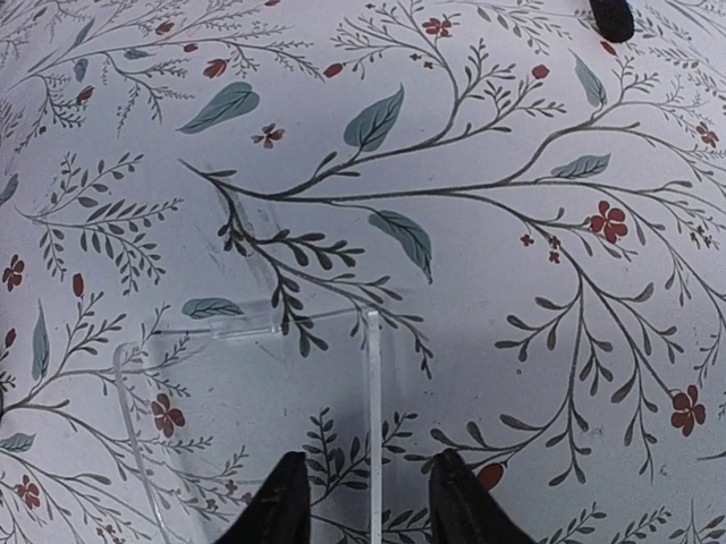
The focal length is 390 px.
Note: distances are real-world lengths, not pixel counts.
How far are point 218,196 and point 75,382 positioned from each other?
8.9 cm

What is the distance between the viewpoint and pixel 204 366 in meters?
0.111

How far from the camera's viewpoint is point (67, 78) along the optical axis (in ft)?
0.498

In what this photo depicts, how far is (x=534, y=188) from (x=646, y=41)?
131mm

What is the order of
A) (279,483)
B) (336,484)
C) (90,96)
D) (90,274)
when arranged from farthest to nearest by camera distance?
(90,96)
(90,274)
(336,484)
(279,483)

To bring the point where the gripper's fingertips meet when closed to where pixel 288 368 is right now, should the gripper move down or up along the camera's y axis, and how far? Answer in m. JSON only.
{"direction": "up", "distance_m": 0.023}

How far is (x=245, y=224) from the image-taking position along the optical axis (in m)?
0.122

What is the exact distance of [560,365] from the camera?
10.6 cm

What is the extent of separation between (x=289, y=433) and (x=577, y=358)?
91 mm

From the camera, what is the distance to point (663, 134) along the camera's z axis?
12.6 cm

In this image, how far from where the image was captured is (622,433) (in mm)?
99

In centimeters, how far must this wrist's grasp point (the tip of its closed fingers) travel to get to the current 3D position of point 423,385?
2.8

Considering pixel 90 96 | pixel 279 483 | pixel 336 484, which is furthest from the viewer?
pixel 90 96

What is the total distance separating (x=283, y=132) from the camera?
5.15 inches

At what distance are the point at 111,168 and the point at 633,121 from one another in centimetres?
21.9

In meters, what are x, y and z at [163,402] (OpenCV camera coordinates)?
(-0.065, 0.043, 0.108)

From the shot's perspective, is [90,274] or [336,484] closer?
[336,484]

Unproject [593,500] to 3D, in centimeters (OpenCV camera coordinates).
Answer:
(7.4, 7.4, 9.4)

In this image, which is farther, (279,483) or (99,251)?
(99,251)

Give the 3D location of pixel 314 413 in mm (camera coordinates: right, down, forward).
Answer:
(-14, 42, 106)

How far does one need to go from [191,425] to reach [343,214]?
8.3cm

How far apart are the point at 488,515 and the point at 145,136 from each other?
0.556ft

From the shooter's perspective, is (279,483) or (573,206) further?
(573,206)

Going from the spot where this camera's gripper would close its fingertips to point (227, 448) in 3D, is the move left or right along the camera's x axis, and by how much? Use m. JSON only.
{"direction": "left", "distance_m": 0.043}

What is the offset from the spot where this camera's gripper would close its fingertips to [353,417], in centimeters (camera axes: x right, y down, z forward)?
(-0.5, -1.0, 1.2)

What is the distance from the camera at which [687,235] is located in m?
0.114

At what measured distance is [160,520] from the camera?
9.8 cm
